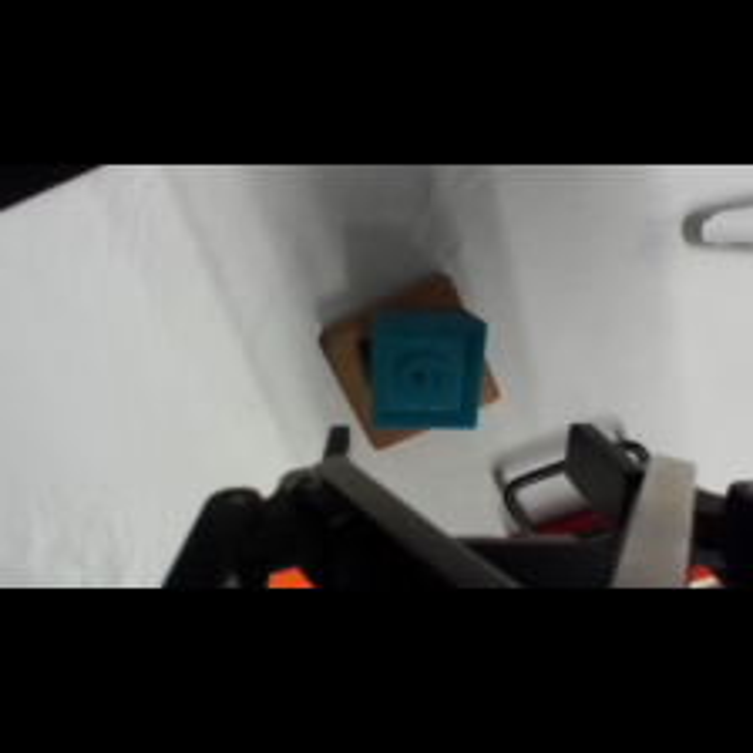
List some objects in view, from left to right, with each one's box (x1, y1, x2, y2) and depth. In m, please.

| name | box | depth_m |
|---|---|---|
| brown wooden coaster | [319, 272, 501, 450] | 0.246 |
| teal plastic cube | [370, 309, 487, 430] | 0.196 |

